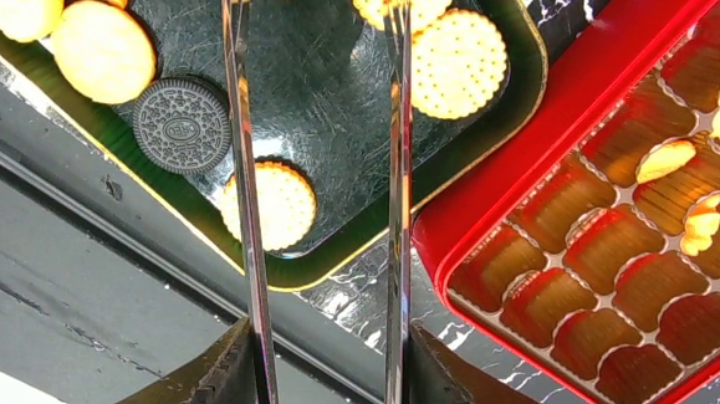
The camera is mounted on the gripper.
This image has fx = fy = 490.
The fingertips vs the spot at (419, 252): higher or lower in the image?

In the image, the fingertips appear lower than the spot at (419, 252).

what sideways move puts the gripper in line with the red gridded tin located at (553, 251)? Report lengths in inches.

My estimate is 4.3 inches to the right.

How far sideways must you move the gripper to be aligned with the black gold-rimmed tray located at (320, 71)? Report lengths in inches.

Something like 0.2 inches to the left.

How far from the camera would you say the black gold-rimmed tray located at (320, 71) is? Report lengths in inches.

Roughly 9.1 inches from the viewpoint.

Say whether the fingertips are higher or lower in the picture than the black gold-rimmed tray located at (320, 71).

The fingertips are lower in the picture.

